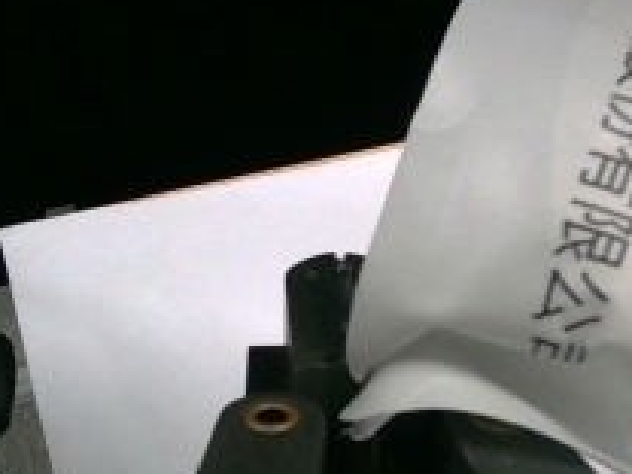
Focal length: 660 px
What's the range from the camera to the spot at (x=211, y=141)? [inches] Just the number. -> 46.9
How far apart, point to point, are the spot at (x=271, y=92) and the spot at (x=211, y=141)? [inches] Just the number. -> 5.5
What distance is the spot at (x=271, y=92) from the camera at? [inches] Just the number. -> 47.0
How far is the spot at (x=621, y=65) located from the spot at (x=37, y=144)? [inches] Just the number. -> 43.9
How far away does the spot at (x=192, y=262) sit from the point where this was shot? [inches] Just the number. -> 14.6
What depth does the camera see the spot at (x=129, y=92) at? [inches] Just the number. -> 42.9
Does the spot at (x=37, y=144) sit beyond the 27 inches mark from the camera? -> yep
